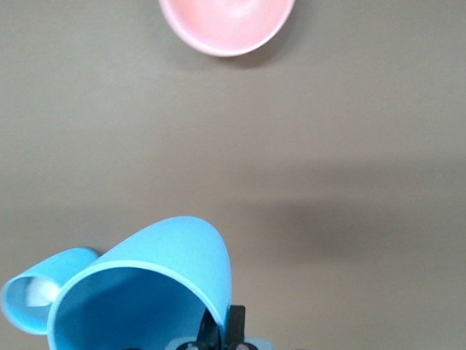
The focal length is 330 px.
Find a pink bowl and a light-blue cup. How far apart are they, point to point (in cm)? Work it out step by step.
Pink bowl: pixel (227, 22), depth ≈ 36.0 cm
Light-blue cup: pixel (145, 286), depth ≈ 20.3 cm
Offset in the image plane ≈ 25.4 cm
Depth offset = 36.0 − 20.3 = 15.7 cm
Total distance = √(offset in the image plane² + depth offset²) = √(25.4² + 15.7²) = 29.9 cm
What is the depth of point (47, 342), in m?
0.51
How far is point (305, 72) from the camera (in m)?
0.39
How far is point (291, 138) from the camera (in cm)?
41.1
